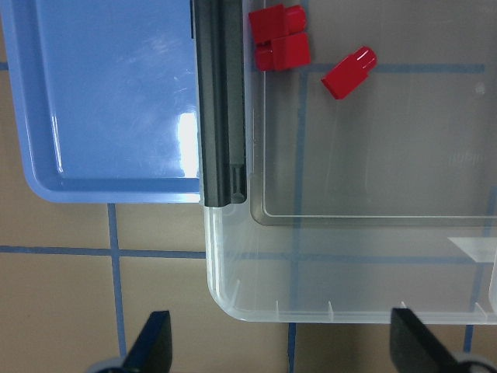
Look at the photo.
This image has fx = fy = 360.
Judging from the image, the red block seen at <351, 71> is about 6.0cm long.
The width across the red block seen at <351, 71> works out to 3.1cm.
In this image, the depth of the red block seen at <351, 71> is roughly 37.7cm.
